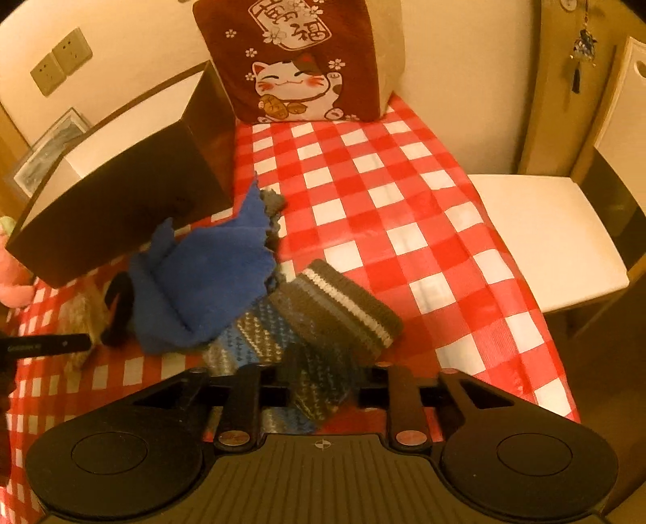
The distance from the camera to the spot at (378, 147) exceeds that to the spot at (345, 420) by 13.4 centimeters.
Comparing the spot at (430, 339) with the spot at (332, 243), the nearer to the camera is the spot at (430, 339).
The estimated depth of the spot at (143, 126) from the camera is 40.1 centimeters.
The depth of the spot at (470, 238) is 22.0 centimeters.
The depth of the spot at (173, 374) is 22.5 centimeters.
